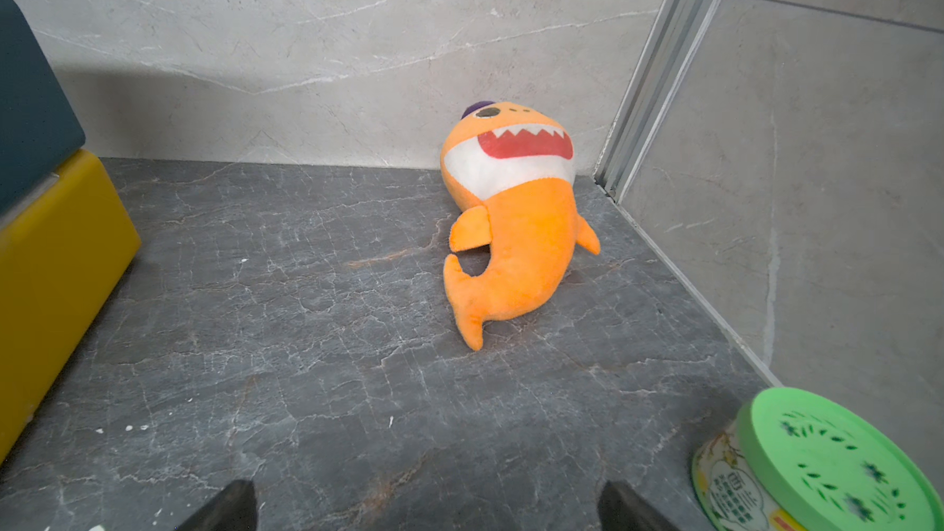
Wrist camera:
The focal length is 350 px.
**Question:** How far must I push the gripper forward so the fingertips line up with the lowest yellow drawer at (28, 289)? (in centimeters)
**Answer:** About 9.7 cm along the axis.

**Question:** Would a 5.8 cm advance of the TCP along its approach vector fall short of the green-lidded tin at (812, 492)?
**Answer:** No.

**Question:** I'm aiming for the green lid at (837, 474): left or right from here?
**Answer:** Right.

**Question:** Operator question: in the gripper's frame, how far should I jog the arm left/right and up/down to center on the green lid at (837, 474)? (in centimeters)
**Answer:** In the gripper's frame, pointing the fingers straight at the green lid at (837, 474) calls for a shift of 16.8 cm to the right and 4.5 cm down.

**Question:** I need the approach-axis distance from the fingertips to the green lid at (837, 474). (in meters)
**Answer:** Close to 0.044 m.

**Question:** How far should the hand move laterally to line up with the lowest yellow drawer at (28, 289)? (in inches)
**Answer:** Close to 8.3 in to the left.

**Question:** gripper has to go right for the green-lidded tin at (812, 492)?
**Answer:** Yes.

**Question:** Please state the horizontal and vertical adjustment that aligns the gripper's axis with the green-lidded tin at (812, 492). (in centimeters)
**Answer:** The gripper should go 15.0 cm to the right and 4.5 cm down.

